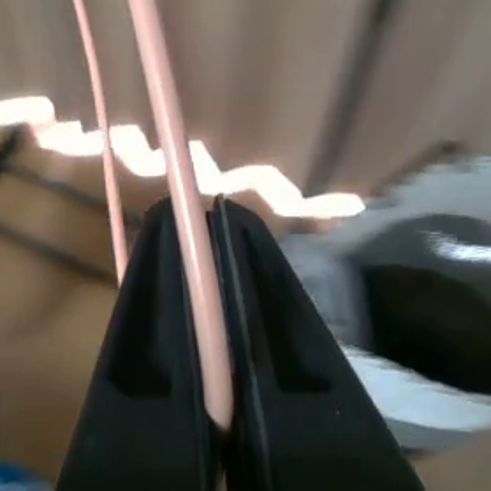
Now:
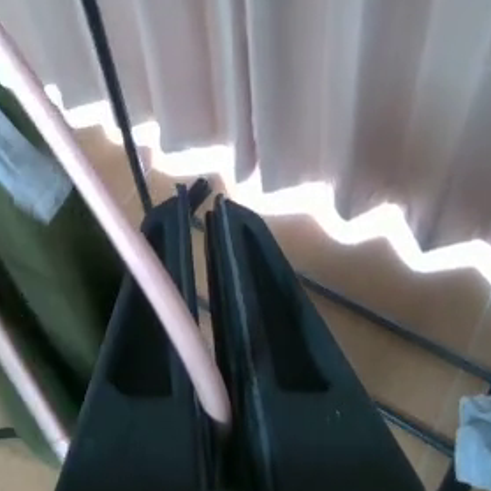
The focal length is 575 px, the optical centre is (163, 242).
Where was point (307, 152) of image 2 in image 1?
[108, 91]
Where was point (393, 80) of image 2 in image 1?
[166, 13]
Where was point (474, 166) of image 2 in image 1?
[243, 91]
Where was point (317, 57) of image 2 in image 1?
out of view
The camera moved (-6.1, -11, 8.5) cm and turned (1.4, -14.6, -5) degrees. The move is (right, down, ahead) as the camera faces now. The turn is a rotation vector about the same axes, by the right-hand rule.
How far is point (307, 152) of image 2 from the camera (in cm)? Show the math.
Same point in image 1: (108, 91)
Lens distortion: small
Without the rotation = (108, 91) rotated by (-1.4, 14.6, 5) degrees = (268, 107)
Shift in y = 107 - 152 = -45 px
Pixels from centre = 107 - 242 = -135 px
Depth = (focal length · move down - pixels from centre · move ahead) / shift = (575 · (-11) - (-135) · 8.5) / (-45) = (-6325 - (-1147.5)) / (-45) = -5177.5 / (-45) = 115.1 cm
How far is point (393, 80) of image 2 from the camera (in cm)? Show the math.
Same point in image 1: (166, 13)
Lens distortion: small
Without the rotation = (166, 13) rotated by (-1.4, 14.6, 5) degrees = (335, 28)
Shift in x = 335 - 393 = -58 px
Pixels from centre = 335 - 163 = 172 px
Depth = (focal length · move right - pixels from centre · move ahead) / shift = (575 · (-6.1) - 172 · 8.5) / (-58) = (-3507.5 - 1462) / (-58) = -4969.5 / (-58) = 85.7 cm
